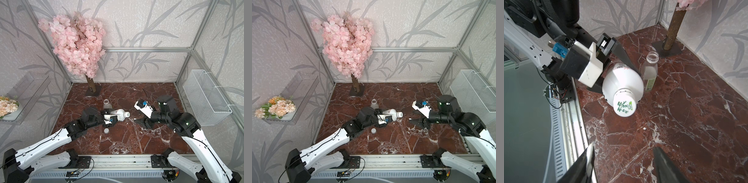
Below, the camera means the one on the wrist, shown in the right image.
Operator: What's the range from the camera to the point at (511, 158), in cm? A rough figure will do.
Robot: Depth: 37 centimetres.
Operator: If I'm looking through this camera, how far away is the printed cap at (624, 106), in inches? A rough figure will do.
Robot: 5 inches, roughly.
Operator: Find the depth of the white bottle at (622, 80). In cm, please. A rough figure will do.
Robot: The depth is 16 centimetres.
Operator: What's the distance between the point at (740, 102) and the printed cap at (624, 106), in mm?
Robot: ~628 millimetres
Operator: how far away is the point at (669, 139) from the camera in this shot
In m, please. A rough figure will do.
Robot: Roughly 0.41 metres from the viewpoint.
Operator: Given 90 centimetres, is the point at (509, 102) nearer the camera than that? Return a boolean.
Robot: true
